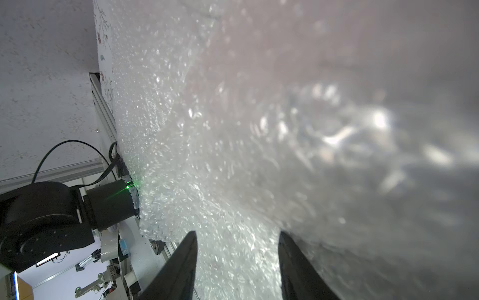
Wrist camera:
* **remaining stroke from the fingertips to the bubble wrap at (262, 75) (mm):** 25
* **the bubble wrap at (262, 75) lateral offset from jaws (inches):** 0.4 right
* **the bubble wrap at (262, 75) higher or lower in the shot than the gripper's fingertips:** higher
